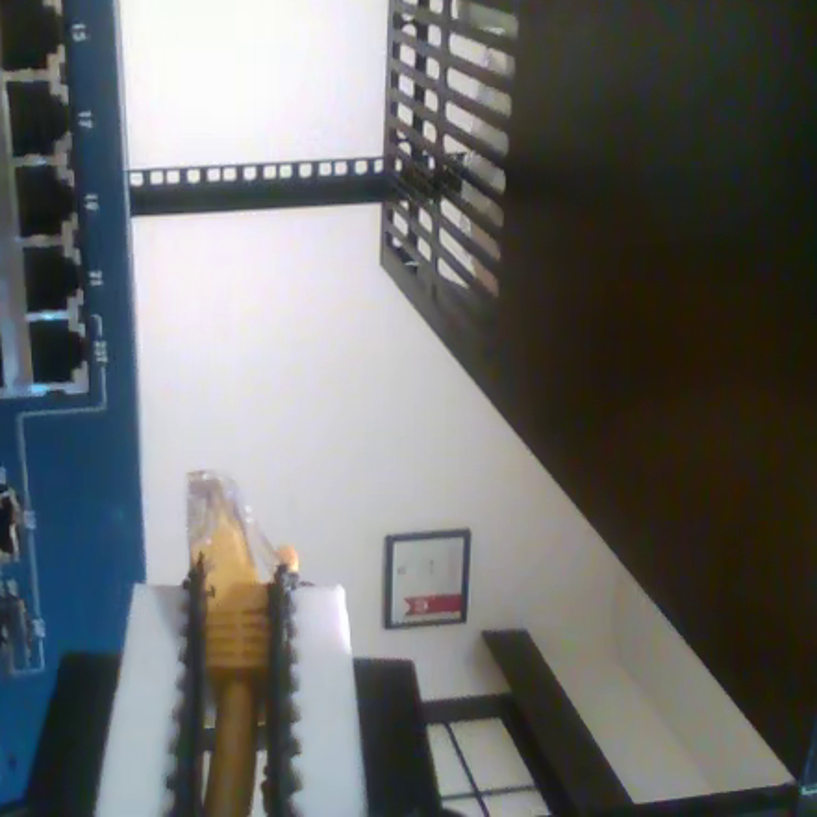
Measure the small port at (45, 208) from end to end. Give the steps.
Real span ≈ 1.2 cm
Edges: (45, 165), (45, 234)
Span in the image = 234 − 165 = 69 px
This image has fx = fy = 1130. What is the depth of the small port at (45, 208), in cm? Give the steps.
Distance from the camera = focal length × real span / span in the image = 1130 × 1.2 / 69 = 19.7 cm
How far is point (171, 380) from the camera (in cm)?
331.8
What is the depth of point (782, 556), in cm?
27.2
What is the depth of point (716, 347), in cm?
29.3
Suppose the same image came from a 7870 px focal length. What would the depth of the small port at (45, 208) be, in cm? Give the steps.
Distance from the camera = focal length × real span / span in the image = 7870 × 1.2 / 69 = 136.9 cm
